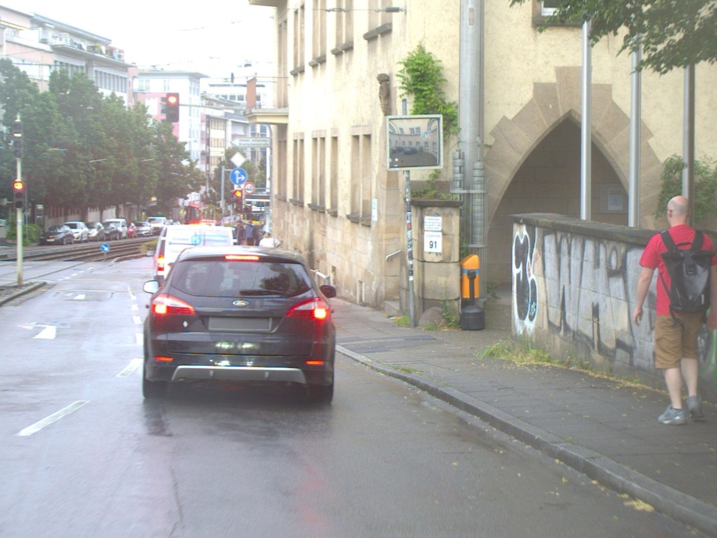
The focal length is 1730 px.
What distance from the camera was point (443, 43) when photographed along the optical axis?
101 ft

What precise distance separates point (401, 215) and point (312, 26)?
1851 centimetres

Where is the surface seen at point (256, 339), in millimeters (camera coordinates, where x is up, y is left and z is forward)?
(-614, 896, 15215)

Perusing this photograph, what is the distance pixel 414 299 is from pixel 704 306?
2121 cm

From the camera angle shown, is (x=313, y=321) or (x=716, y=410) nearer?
(x=716, y=410)

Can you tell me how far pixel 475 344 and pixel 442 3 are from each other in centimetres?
675

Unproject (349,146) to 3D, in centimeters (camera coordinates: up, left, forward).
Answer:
(295, 21, 4212)

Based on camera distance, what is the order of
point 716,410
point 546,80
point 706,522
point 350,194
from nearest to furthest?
point 706,522, point 716,410, point 546,80, point 350,194

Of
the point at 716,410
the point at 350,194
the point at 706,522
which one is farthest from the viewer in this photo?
the point at 350,194

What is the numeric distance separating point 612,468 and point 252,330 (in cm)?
409

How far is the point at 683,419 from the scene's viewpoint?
13.6 metres

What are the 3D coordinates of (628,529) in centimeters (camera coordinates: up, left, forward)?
(-153, -160, 1031)

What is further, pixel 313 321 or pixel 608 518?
pixel 313 321

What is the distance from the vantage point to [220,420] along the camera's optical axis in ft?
50.2

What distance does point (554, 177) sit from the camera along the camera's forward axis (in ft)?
114

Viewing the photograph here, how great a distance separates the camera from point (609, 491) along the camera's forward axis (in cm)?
1144

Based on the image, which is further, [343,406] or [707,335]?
[343,406]

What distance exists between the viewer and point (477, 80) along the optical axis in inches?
1186

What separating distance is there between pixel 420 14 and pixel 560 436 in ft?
59.8

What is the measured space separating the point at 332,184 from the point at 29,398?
29.4 metres

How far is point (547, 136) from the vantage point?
31.2 m

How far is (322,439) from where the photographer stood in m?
14.7

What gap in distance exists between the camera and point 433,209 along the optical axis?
29.3 metres
